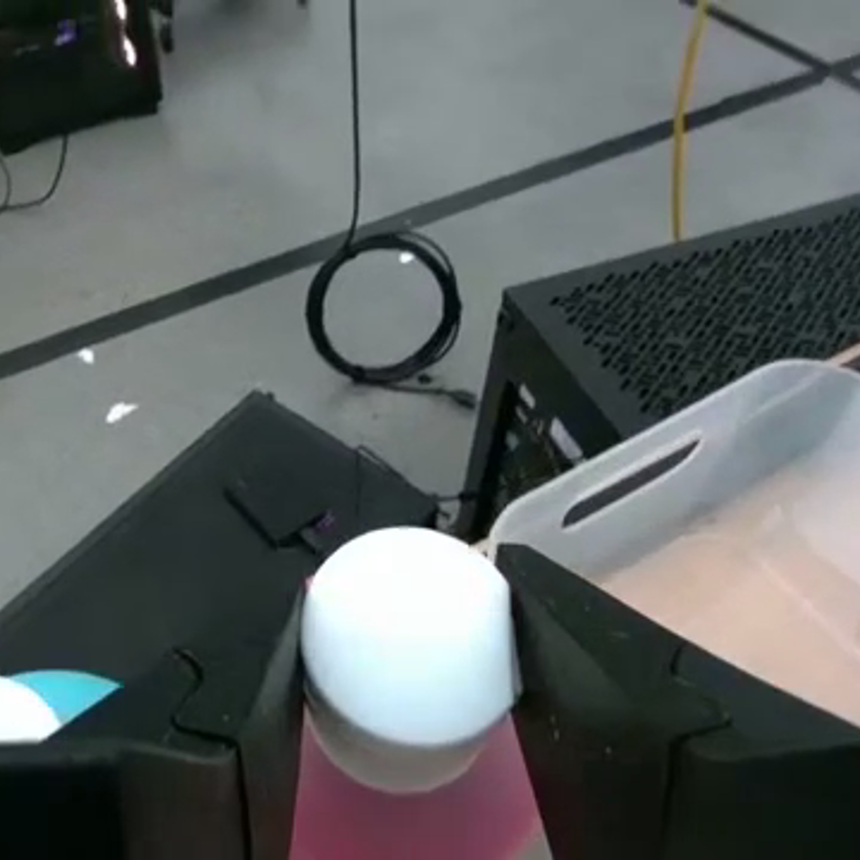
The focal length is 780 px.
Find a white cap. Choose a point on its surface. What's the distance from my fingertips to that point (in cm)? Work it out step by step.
Where the fingertips would meet: at (393, 573), depth ≈ 11.0 cm
White cap: at (407, 605), depth ≈ 8.6 cm
Ahead = object depth - fingertip depth = 8.6 - 11.0 = -2.4 cm
Right of the fingertips ≈ -0.1 cm
Down from the fingertips ≈ 0.0 cm
Straight-line distance = √(ahead² + right² + down²) = √((-2.4)² + (-0.1)² + 0.0²) = 2.4 cm
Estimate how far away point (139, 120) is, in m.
2.131
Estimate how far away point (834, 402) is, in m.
0.238
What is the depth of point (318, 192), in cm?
190.7
